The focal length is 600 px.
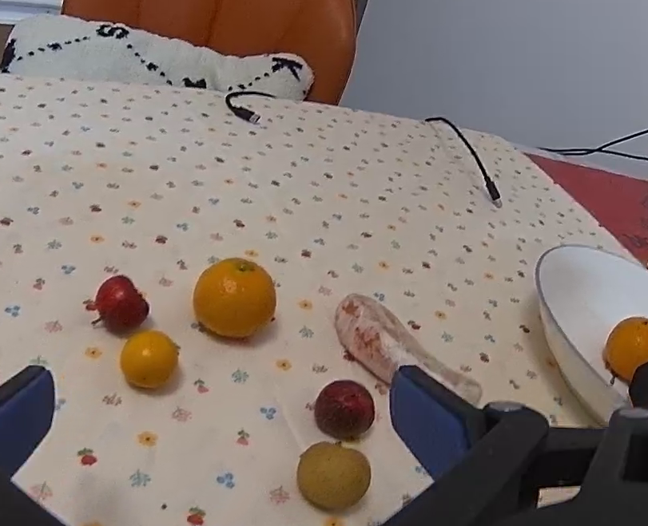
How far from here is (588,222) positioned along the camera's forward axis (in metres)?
0.583

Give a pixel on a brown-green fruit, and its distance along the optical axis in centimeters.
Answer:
(332, 475), 21.3 centimeters

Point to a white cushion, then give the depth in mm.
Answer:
(153, 64), 823 mm

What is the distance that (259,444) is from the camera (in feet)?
0.776

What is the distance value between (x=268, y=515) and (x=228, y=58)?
79.9cm

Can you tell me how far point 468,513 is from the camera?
7.2 centimetres

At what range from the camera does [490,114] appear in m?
1.394

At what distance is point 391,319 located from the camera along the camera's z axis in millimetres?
316

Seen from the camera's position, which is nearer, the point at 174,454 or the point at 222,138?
the point at 174,454

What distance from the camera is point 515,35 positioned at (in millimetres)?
1297

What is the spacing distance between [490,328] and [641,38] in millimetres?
954

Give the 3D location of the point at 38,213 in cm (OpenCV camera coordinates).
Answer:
(-16.1, -2.8, 31.0)

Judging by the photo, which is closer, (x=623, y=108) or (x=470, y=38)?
(x=623, y=108)

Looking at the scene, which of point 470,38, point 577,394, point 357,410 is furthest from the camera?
point 470,38

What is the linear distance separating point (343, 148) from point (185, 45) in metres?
0.459

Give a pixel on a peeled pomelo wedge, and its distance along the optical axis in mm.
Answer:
(379, 351), 284 mm

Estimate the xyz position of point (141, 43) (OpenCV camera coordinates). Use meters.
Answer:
(-0.268, -0.332, 0.822)

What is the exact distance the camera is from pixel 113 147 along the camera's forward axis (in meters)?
0.403

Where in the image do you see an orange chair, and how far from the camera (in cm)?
[212, 0], 92.0 cm

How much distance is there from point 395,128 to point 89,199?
379 mm

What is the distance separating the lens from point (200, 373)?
0.847 ft
